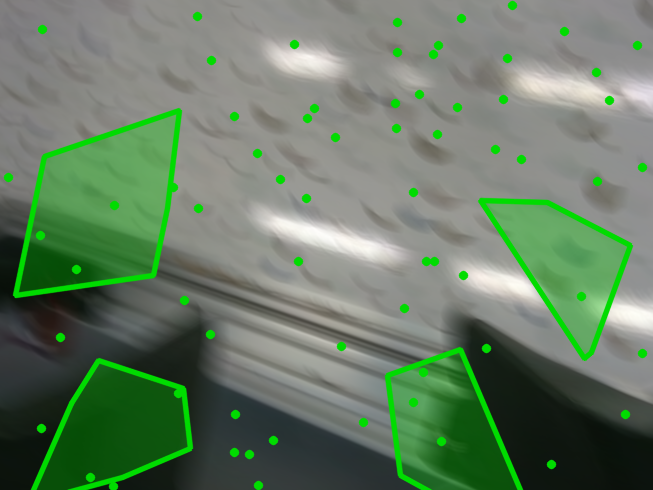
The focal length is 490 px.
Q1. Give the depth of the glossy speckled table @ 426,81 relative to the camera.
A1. Approximately 0.381 m.

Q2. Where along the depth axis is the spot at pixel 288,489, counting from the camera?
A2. About 0.489 m.

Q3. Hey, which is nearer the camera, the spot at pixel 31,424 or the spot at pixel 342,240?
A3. The spot at pixel 31,424 is closer to the camera.

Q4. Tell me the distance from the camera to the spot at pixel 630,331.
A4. It's roughly 0.338 m from the lens.

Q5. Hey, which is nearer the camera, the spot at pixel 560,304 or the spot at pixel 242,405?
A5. It looks like the spot at pixel 560,304 is nearer.

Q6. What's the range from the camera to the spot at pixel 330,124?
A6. It's roughly 0.422 m from the lens.

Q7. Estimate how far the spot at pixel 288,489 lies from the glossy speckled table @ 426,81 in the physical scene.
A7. Straight line: 0.409 m.

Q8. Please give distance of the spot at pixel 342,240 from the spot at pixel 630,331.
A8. Best guess: 0.232 m.

